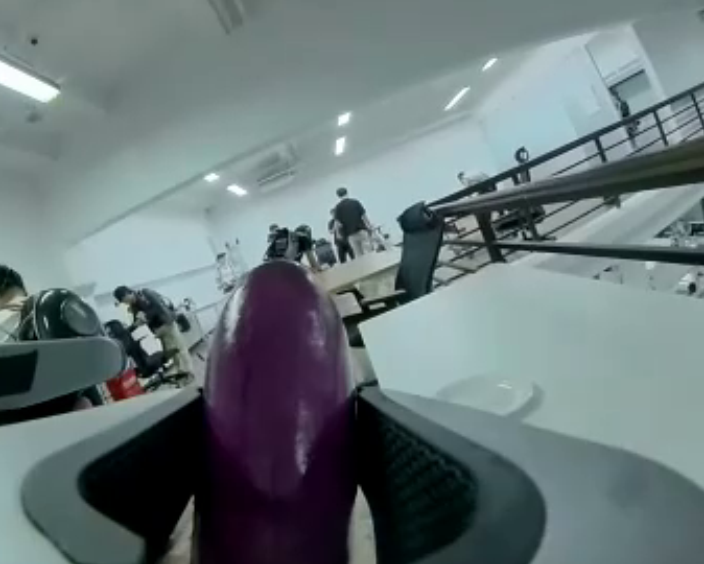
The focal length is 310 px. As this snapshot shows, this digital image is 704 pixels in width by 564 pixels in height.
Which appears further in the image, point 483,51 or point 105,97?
point 483,51

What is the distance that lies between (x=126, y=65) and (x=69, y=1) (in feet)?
3.025

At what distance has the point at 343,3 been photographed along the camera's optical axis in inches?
94.73

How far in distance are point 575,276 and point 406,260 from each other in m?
1.299

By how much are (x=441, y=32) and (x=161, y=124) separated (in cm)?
299.1

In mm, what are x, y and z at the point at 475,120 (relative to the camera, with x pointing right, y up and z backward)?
(2730, 3328, -6143)

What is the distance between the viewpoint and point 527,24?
2.697 metres

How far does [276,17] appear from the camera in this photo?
2367 millimetres

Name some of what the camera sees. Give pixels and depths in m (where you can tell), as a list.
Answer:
- plate (487, 393): 0.583 m
- eggplant (276, 460)

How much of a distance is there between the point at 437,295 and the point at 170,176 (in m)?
2.699

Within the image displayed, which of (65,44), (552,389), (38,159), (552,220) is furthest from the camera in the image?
(552,220)

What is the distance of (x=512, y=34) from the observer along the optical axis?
2.730 metres

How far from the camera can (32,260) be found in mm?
2095

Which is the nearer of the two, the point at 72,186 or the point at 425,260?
the point at 425,260

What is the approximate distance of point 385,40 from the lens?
8.473 feet

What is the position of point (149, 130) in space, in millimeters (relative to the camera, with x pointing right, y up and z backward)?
(-1962, 1482, -2461)

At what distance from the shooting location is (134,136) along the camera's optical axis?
2449 mm

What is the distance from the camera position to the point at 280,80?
2.548 meters
